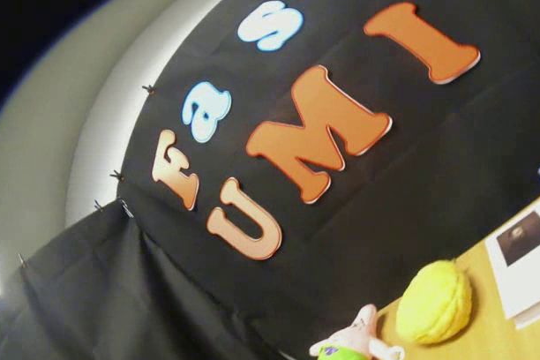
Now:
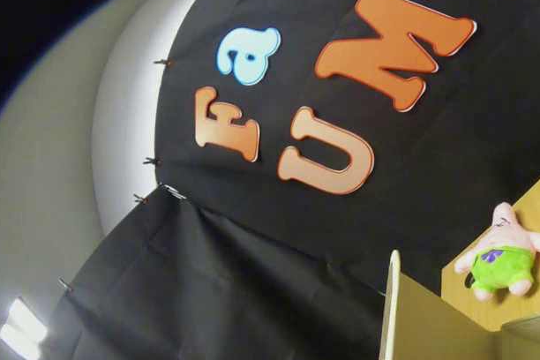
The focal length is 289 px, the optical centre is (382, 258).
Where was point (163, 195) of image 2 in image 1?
[118, 209]
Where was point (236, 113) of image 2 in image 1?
[184, 163]
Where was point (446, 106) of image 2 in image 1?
[349, 201]
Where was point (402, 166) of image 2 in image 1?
[305, 248]
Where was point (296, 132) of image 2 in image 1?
[223, 197]
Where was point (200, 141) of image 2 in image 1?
[155, 176]
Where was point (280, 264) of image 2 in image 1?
[191, 302]
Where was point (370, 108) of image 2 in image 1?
[283, 192]
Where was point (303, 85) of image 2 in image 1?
[236, 156]
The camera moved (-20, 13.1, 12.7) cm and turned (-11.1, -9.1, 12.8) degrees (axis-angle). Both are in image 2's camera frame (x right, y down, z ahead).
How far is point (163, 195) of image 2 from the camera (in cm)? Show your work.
Same point in image 1: (118, 209)
Lens distortion: too large to triangulate
Depth ≈ 97.2 cm
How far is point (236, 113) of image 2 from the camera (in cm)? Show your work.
Same point in image 1: (184, 163)
Lens distortion: too large to triangulate
Depth ≈ 74.2 cm
